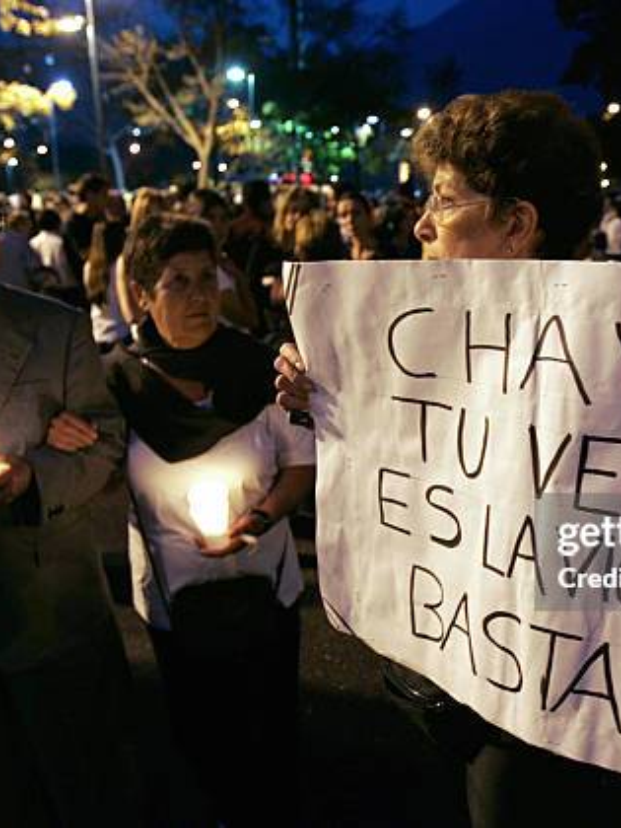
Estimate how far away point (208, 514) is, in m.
2.002
